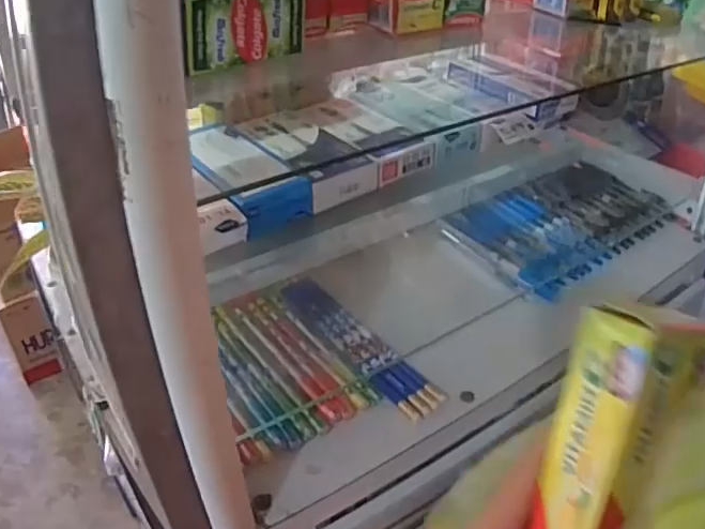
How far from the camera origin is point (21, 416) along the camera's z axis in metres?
1.783

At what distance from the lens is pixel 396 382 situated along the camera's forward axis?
1.517ft

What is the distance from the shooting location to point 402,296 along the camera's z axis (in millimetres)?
536

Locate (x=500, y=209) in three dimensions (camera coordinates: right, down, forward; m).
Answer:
(0.149, -0.055, 0.650)

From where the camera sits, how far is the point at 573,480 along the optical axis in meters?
0.234

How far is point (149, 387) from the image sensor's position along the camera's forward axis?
0.233 m

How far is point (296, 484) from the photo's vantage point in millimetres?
396

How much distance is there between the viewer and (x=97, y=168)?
183 mm

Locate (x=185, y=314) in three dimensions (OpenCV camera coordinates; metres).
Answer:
(-0.069, 0.021, 0.264)

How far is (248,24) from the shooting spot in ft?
1.309

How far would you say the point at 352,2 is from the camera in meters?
0.474
